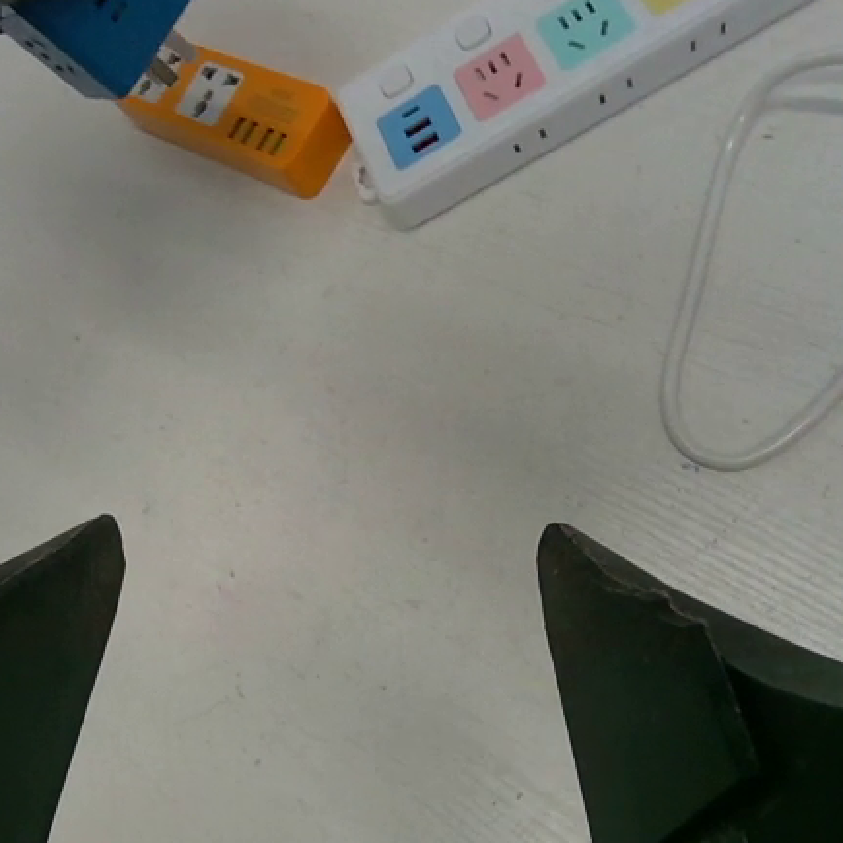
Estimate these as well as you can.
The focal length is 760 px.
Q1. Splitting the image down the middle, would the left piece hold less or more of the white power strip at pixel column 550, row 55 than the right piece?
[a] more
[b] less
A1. b

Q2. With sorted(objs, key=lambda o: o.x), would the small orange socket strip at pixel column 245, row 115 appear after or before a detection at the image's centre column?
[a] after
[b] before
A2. b

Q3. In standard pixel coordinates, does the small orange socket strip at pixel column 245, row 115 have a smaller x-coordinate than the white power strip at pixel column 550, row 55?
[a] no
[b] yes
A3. b

